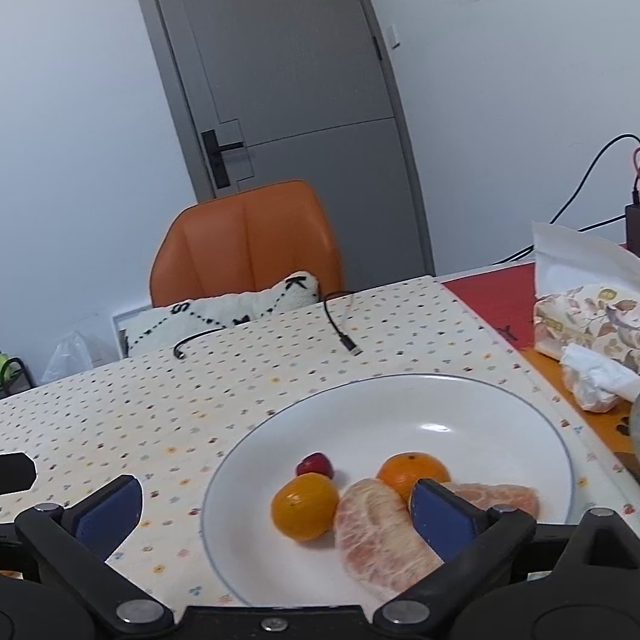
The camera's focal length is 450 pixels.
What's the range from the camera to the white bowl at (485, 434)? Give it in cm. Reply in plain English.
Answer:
The white bowl at (485, 434) is at a depth of 26.2 cm.
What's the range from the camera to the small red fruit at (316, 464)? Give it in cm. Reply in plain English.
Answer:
The small red fruit at (316, 464) is at a depth of 27.5 cm.
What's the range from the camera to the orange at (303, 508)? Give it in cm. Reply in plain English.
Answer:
The orange at (303, 508) is at a depth of 23.3 cm.
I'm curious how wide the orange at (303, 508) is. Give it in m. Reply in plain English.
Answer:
Edge to edge, the orange at (303, 508) spans 0.038 m.
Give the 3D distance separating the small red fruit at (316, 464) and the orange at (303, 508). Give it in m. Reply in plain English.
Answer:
The distance of the small red fruit at (316, 464) from the orange at (303, 508) is about 0.046 m.
